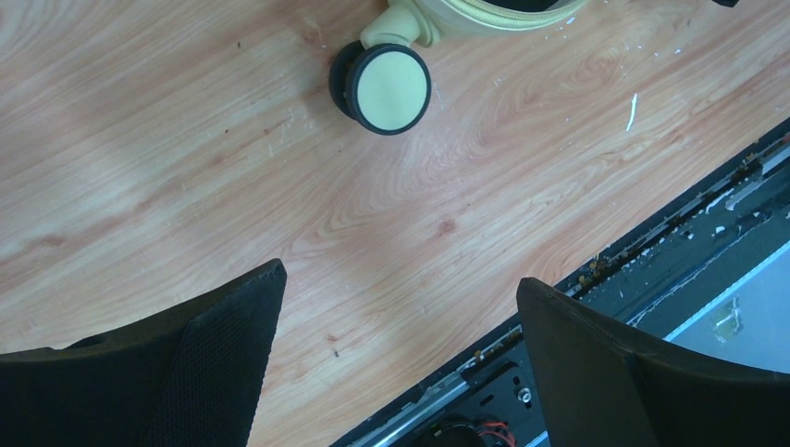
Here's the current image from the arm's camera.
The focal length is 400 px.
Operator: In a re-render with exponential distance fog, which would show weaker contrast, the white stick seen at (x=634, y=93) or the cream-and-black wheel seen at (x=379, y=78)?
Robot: the white stick
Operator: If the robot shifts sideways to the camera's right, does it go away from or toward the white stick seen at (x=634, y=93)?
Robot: toward
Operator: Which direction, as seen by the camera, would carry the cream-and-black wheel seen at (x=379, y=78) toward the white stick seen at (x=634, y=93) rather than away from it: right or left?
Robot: right
